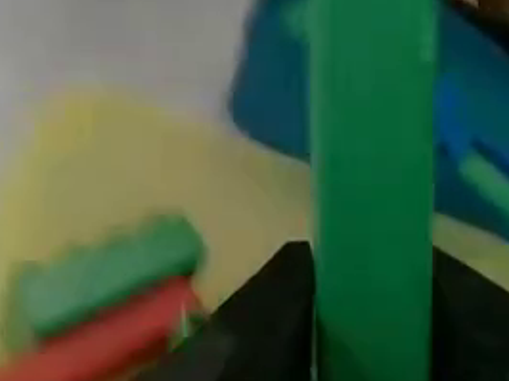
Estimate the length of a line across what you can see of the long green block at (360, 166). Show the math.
Real size ≈ 1.5 cm
Edge pixels: (314, 166), (433, 166)
Size in the image = 433 - 314 = 119 px
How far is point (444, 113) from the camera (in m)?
0.341
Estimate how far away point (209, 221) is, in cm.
22.1
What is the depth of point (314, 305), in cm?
8.3
